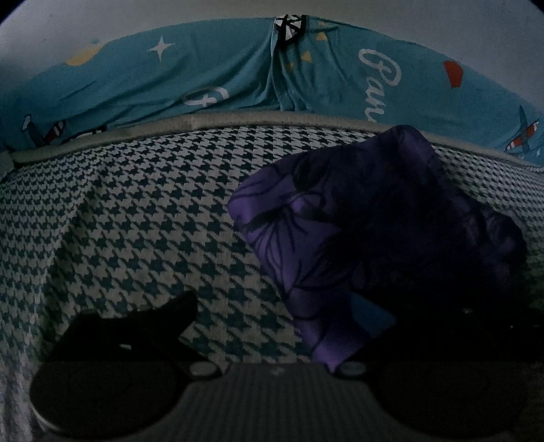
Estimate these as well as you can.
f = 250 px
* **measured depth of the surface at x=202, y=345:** 161 mm.
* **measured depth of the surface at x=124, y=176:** 271 mm.
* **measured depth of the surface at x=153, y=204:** 244 mm.
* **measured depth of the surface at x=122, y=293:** 181 mm.
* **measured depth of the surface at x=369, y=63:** 318 mm.
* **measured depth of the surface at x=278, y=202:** 177 mm.
